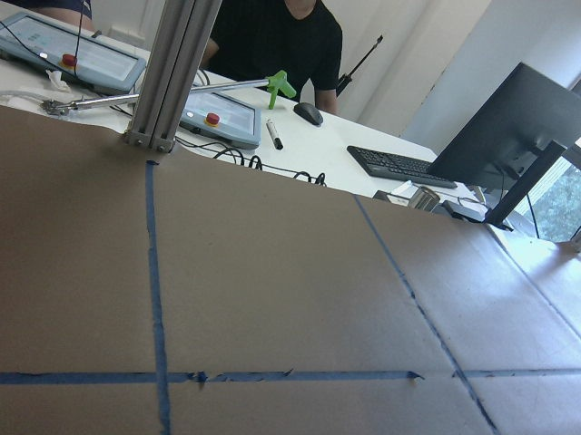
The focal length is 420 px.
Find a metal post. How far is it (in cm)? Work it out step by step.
Pixel: (169, 72)
Opposite edges: (148, 62), (193, 78)
Apparent size = sqrt((193 - 148)^2 + (78 - 62)^2) = 48 px
Actual size ≈ 6.1 cm
Depth = focal length * actual size / apparent size = 420 * 6.1 / 48 = 53.4 cm
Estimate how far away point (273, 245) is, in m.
0.599
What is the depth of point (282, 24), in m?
1.460
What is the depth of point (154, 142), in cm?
62.8
